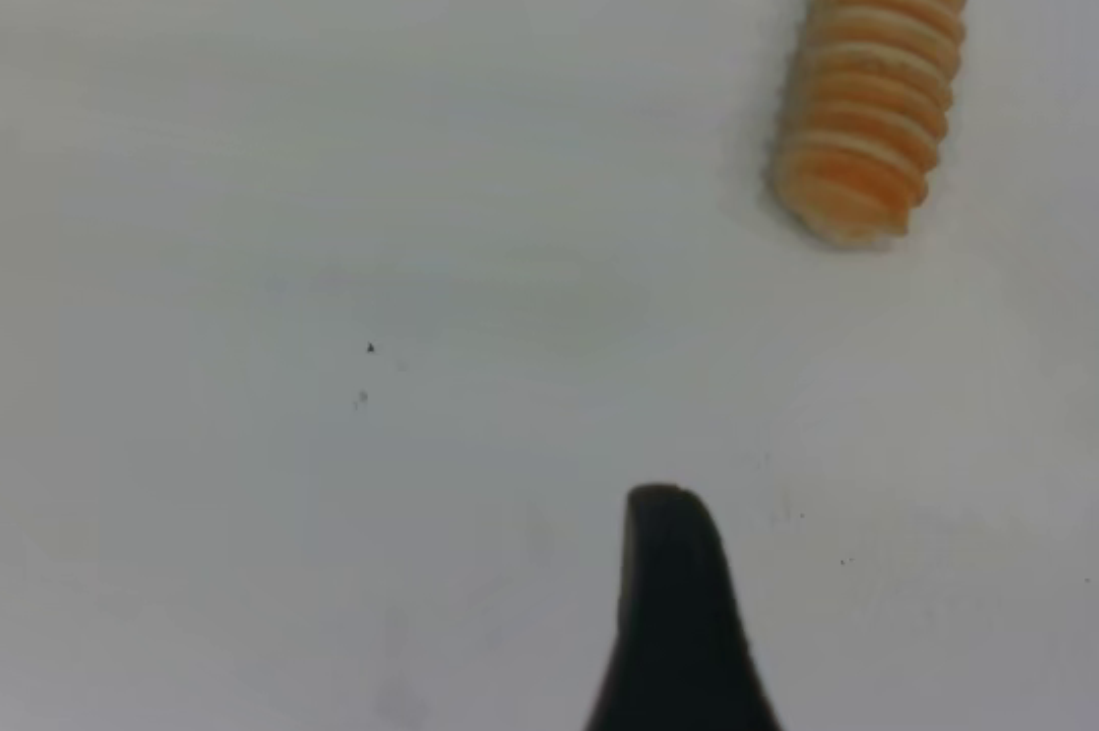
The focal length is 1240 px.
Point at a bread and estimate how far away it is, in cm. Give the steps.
Pixel: (870, 96)
Endpoints: (793, 72), (950, 105)
Apparent span = √((950 - 793)² + (105 - 72)²) = 160 px
Real span ≈ 6.3 cm
Distance = focal length × real span / apparent span = 1240 × 6.3 / 160 = 48.8 cm
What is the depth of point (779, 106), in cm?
53.9
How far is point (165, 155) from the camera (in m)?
0.53
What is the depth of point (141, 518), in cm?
46.5
